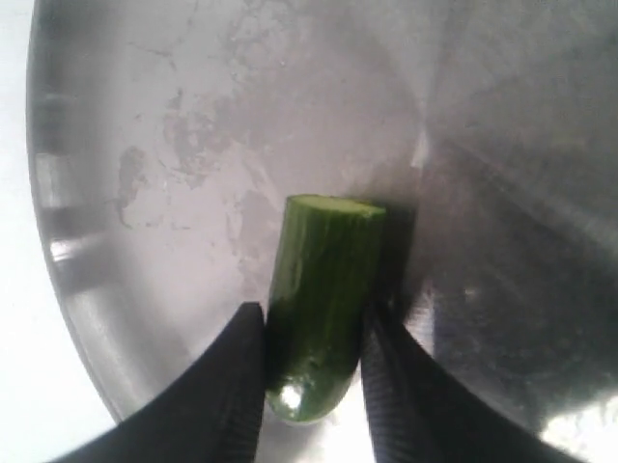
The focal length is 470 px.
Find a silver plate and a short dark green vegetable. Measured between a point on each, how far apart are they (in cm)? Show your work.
Silver plate: pixel (175, 145), depth ≈ 15.2 cm
Short dark green vegetable: pixel (323, 304), depth ≈ 10.7 cm
Gap across the image ≈ 6.2 cm
Depth gap = 15.2 − 10.7 = 4.5 cm
Straight-line distance = √(gap across the image² + depth gap²) = √(6.2² + 4.5²) = 7.7 cm
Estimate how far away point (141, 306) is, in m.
0.158
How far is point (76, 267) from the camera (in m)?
0.161
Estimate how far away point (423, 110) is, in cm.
11.9
